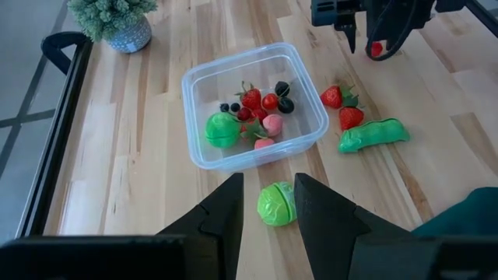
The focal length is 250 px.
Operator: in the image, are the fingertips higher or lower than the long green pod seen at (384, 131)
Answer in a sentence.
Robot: In the image, the fingertips appear lower than the long green pod seen at (384, 131).
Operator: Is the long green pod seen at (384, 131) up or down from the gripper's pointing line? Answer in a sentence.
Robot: To aim directly at the long green pod seen at (384, 131), the end effector must shift, in its own frame, down.
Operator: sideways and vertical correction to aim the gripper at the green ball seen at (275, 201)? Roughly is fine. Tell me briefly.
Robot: Approximately 2 cm to the right and 11 cm down.
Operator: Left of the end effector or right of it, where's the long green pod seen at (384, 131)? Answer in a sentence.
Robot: It's right for the long green pod seen at (384, 131).
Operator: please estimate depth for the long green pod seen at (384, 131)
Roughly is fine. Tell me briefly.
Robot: Somewhere near 32 cm.
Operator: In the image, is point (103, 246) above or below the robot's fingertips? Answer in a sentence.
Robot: In the image, point (103, 246) is below the robot's fingertips.
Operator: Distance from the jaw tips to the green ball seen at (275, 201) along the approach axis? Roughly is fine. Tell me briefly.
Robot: Around 15 cm to go.
